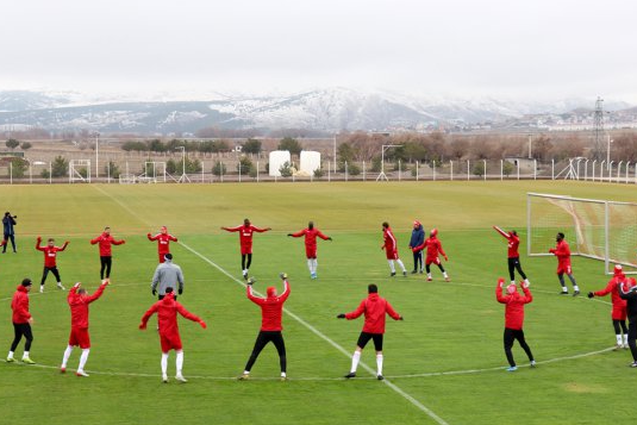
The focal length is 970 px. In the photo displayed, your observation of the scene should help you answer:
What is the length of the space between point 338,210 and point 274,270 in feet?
113

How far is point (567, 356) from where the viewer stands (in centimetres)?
2313

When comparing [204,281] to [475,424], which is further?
[204,281]

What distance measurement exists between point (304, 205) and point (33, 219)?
73.5ft

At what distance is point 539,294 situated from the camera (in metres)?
32.9

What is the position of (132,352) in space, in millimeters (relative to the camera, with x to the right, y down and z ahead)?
(-4487, 3394, 23430)

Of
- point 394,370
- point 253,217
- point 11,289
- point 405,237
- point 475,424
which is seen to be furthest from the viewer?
point 253,217

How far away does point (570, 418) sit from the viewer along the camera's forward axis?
17926 mm

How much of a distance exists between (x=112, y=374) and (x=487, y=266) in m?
23.0

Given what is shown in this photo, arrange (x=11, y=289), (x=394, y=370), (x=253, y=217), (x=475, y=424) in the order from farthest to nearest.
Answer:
1. (x=253, y=217)
2. (x=11, y=289)
3. (x=394, y=370)
4. (x=475, y=424)

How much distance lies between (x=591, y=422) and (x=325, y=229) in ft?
135

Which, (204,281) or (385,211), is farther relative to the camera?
(385,211)

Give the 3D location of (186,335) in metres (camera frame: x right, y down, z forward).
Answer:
(-3.50, 3.25, 25.71)

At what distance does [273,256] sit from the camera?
44272 mm

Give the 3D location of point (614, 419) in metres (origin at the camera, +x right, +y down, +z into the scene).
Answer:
(5.43, 3.80, 17.86)

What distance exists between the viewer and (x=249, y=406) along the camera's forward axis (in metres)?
18.6

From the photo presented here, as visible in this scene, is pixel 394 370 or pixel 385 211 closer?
pixel 394 370

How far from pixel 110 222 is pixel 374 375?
45.5 m

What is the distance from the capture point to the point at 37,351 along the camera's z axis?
2348cm

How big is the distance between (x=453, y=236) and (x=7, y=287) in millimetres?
25987

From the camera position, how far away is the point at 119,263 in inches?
1644

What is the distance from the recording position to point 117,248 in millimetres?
47632

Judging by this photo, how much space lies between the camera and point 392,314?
20.6 meters
